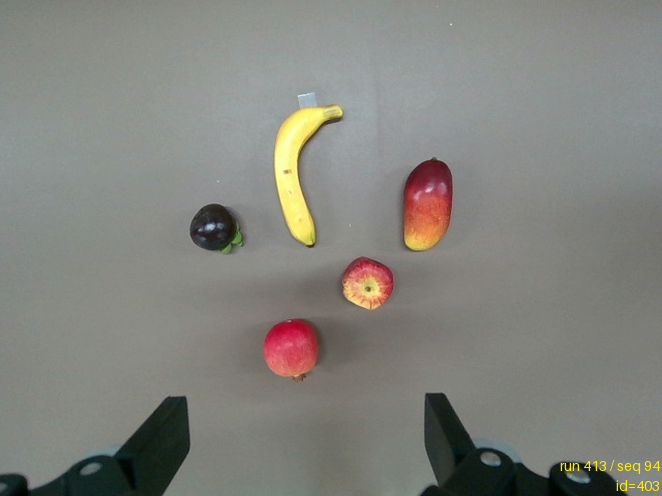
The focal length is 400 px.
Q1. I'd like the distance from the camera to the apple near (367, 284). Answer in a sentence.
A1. From the viewpoint of this photo, the apple near (367, 284) is 52.4 centimeters away.

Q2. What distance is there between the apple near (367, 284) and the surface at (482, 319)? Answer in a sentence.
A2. The distance of the apple near (367, 284) from the surface at (482, 319) is about 19.9 centimeters.

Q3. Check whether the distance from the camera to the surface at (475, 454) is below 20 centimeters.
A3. Yep

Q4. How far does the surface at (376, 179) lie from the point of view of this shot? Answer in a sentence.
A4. The surface at (376, 179) is at a depth of 56.0 centimeters.

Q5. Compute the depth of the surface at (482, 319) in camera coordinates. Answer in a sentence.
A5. Seen from the camera, the surface at (482, 319) lies at a depth of 59.5 centimeters.

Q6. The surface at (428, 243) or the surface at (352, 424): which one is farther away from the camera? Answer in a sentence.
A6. Of the two, the surface at (428, 243) and the surface at (352, 424), the farther is the surface at (352, 424).

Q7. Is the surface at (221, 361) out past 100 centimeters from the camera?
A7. Nope

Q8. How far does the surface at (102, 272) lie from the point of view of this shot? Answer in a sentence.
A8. Measured from the camera, the surface at (102, 272) is 58.3 centimeters away.

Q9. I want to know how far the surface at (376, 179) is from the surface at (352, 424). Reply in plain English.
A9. Straight-line distance, the surface at (376, 179) to the surface at (352, 424): 38.1 centimeters.

